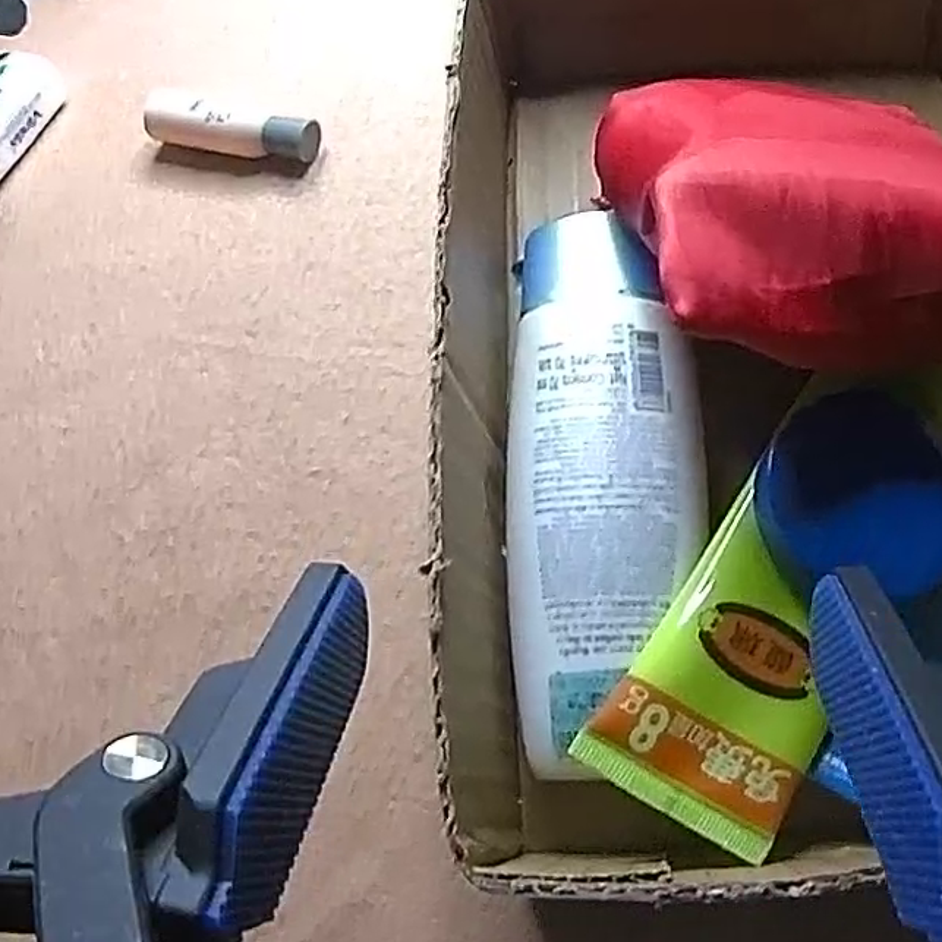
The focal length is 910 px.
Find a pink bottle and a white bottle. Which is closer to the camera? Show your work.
Pink bottle: pixel (230, 125), depth: about 29.7 cm
White bottle: pixel (604, 462), depth: about 20.6 cm
Depths: 20.6 < 29.7
Closer: white bottle
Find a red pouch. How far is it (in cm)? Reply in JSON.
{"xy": [837, 236], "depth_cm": 17.1}
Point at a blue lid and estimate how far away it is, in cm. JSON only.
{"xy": [857, 490], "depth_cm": 18.8}
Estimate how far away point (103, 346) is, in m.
0.273
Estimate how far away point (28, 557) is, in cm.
23.8
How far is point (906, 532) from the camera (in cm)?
18.3
